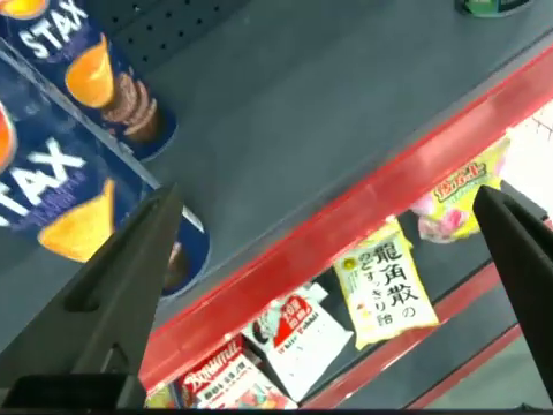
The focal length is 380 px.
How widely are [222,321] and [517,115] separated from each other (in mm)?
258

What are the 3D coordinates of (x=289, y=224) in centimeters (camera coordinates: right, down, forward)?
(0.9, 1.2, 25.3)

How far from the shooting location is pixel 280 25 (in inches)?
15.56

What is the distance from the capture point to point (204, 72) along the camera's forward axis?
1.321 ft

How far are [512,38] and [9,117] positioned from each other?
30.2cm

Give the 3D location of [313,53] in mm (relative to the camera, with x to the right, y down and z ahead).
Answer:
(35, -140, 344)

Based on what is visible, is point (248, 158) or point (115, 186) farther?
point (248, 158)

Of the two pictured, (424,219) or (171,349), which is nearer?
(171,349)

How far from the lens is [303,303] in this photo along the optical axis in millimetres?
619

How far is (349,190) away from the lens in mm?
251

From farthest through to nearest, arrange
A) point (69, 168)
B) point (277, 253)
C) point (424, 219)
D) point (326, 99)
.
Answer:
point (424, 219) > point (326, 99) > point (277, 253) > point (69, 168)

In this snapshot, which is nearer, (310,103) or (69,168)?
(69,168)

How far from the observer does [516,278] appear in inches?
3.86

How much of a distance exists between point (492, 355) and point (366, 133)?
873 mm

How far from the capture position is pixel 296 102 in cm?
31.5

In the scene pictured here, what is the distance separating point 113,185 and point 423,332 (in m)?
0.556

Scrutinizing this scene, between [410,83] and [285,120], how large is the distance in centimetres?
10.1

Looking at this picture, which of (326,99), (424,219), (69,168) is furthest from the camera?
(424,219)

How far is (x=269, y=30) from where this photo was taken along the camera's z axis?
39.9cm

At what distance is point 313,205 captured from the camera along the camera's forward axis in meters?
0.251

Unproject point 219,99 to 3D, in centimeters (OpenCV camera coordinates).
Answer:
(-5.3, -10.2, 36.3)

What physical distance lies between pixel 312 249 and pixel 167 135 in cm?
18.3

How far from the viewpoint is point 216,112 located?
13.94 inches
